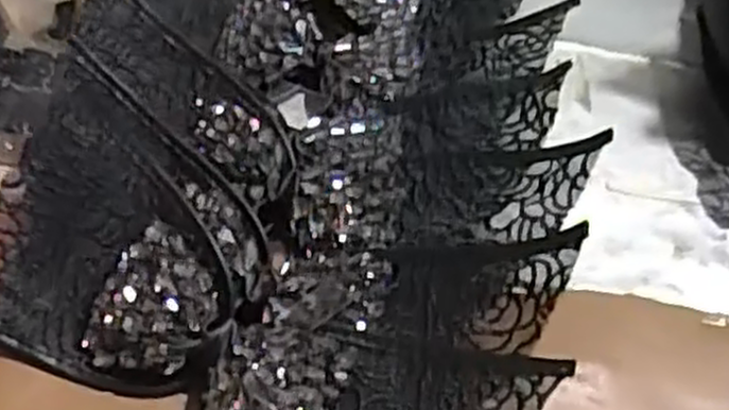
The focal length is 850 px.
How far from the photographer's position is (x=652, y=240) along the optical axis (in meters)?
0.37

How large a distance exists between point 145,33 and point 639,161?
0.22 meters

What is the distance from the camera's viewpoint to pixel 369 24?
0.42m

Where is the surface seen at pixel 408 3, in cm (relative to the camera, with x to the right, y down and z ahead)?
(2.0, -9.6, 42.7)

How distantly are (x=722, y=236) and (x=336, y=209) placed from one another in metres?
0.17

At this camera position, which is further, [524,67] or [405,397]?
[524,67]

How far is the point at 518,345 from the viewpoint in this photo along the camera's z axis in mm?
284

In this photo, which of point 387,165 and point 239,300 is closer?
point 239,300

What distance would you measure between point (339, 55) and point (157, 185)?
11.9 cm

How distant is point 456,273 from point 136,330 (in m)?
0.12

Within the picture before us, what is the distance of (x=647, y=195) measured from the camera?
15.16 inches

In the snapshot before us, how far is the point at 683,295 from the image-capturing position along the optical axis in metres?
0.35

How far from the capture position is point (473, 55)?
39.7 cm

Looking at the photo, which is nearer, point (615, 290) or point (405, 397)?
point (405, 397)

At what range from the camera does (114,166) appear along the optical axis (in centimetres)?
30.2

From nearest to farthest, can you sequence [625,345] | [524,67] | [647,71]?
[625,345] → [524,67] → [647,71]

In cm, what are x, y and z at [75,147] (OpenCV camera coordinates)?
(-10.4, -2.0, 30.1)

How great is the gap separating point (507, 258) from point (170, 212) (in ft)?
0.40

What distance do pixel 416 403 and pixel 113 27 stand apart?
19.1 centimetres

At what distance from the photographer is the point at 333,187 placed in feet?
1.09

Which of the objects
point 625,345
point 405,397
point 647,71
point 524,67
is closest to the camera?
point 405,397

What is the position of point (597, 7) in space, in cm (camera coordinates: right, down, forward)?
(11.7, -9.8, 45.9)

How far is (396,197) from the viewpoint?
336 mm
